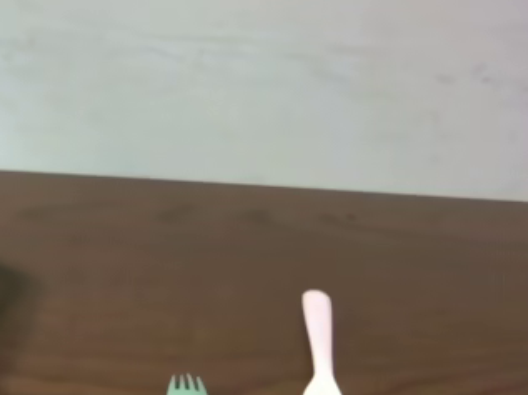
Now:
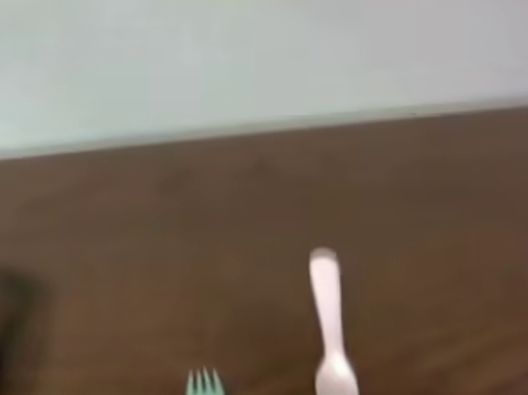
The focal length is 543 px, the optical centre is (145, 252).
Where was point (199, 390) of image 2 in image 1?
[181, 387]
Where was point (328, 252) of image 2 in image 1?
[320, 291]
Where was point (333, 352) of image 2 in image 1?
[323, 373]
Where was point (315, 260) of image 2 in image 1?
[308, 296]
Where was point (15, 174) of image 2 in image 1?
[18, 185]
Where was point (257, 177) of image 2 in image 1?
[255, 221]
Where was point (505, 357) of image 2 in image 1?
out of view
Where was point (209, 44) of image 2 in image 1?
[225, 93]
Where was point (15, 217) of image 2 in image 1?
[12, 220]
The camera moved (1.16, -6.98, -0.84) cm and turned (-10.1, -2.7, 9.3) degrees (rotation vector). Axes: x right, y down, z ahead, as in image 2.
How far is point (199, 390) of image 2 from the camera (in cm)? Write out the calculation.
Match in image 1: (181, 387)
Lens distortion: small
With the camera's turn undone = (181, 387) rotated by (10.1, 2.7, -9.3) degrees = (219, 280)
Disparity in y = 280 - 390 = -110 px
Pixels from centre = 280 - 252 = 28 px
Depth = (focal length * move down - pixels from centre * move ahead) / disparity = (543 * (-6.98) - 28 * (-0.84)) / (-110) = (-3790.14 - (-23.52)) / (-110) = -3766.62 / (-110) = 34.2 cm
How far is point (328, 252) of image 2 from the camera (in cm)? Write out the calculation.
Match in image 1: (320, 291)
Lens distortion: small
With the camera's turn undone = (320, 291) rotated by (10.1, 2.7, -9.3) degrees = (346, 164)
Disparity in y = 164 - 252 = -88 px
Pixels from centre = 164 - 252 = -88 px
Depth = (focal length * move down - pixels from centre * move ahead) / disparity = (543 * (-6.98) - (-88) * (-0.84)) / (-88) = (-3790.14 - 73.92) / (-88) = -3864.06 / (-88) = 43.9 cm
